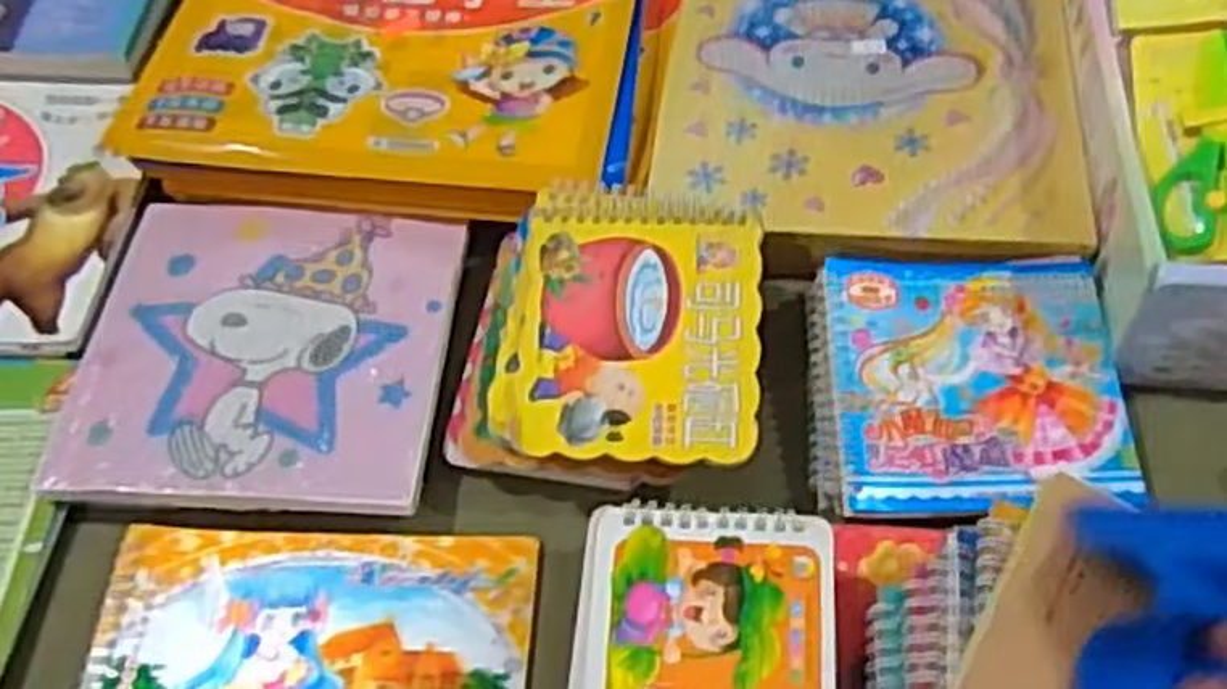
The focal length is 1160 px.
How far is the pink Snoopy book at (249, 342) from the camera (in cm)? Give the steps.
Edge pixels: (36, 488), (465, 226)
True span ≈ 27.9 cm
Span in the image = √((465 - 36)² + (488 - 226)²) = 503 px
Depth = focal length × true span / span in the image = 1160 × 27.9 / 503 = 64.3 cm
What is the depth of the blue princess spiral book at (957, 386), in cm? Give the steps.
Edge pixels: (810, 386), (1121, 386)
True span ≈ 16.0 cm
Span in the image = 1121 - 810 = 311 px
Depth = focal length × true span / span in the image = 1160 × 16.0 / 311 = 59.7 cm
